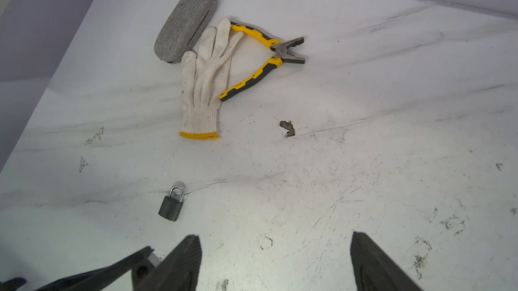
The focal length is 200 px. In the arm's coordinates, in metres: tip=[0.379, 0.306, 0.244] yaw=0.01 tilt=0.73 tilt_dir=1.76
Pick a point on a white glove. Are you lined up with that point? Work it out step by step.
White glove: pixel (207, 68)
Going straight down, the gripper lands at: (295, 202)
Gap right in the picture ≈ -0.147 m
Gap up in the picture ≈ 0.212 m
Picture right, in the arm's axes = (cos(yaw), sin(yaw)) = (cos(0.01), sin(0.01)) = (1.000, 0.010)
Picture up, in the arm's axes = (-sin(yaw), cos(yaw)) = (-0.010, 1.000)
Move = gap right × picture right + gap up × picture up = -0.147 × (1.000, 0.010) + 0.212 × (-0.010, 1.000) = (-0.149, 0.211) m
Target = tip + move = (0.379, 0.306) + (-0.149, 0.211) = (0.230, 0.517) m
Distance to move = √((-0.149)² + 0.211²) = 0.258 m
Lined up (within 0.02 m)? 0.258 ≥ 0.02, so no
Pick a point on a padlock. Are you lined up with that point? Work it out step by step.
Padlock: pixel (171, 205)
Going straight down, the gripper lands at: (295, 202)
Gap right in the picture ≈ -0.201 m
Gap up in the picture ≈ -0.005 m
Picture right, in the arm's axes = (cos(yaw), sin(yaw)) = (cos(0.01), sin(0.01)) = (1.000, 0.010)
Picture up, in the arm's axes = (-sin(yaw), cos(yaw)) = (-0.010, 1.000)
Move = gap right × picture right + gap up × picture up = -0.201 × (1.000, 0.010) + (-0.005) × (-0.010, 1.000) = (-0.201, -0.007) m
Target = tip + move = (0.379, 0.306) + (-0.201, -0.007) = (0.178, 0.299) m
Distance to move = √((-0.201)² + (-0.007)²) = 0.201 m
Lined up (within 0.02 m)? 0.201 ≥ 0.02, so no
